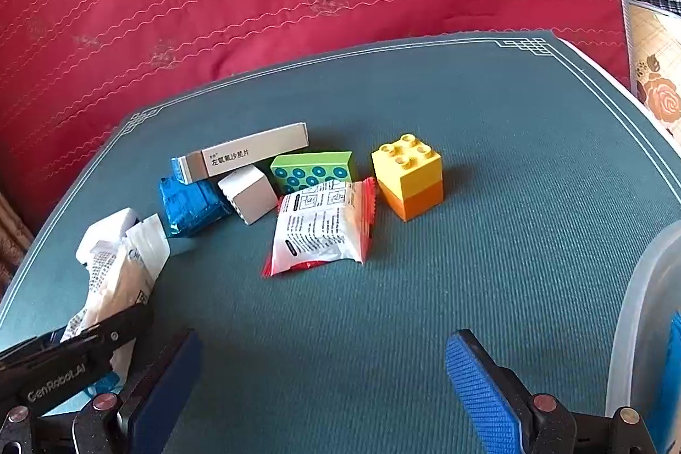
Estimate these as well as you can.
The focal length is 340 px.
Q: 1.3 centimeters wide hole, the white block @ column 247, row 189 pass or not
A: no
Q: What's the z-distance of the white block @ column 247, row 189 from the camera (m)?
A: It's 0.236 meters away.
